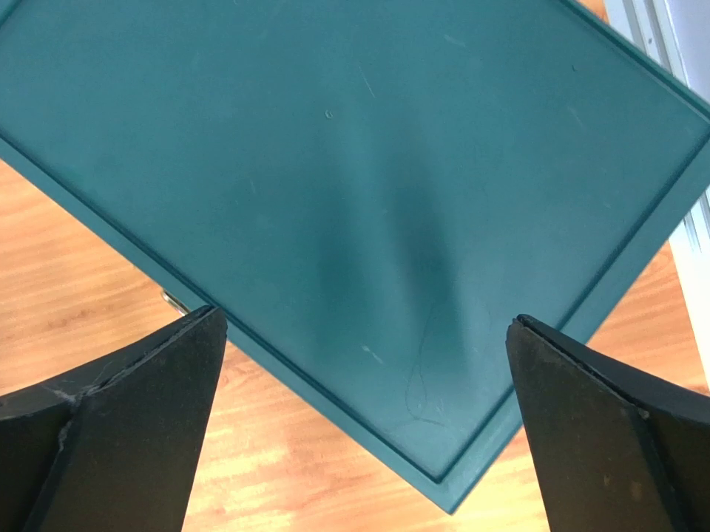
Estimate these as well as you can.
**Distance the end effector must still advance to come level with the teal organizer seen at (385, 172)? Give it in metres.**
I'd say 0.098 m.

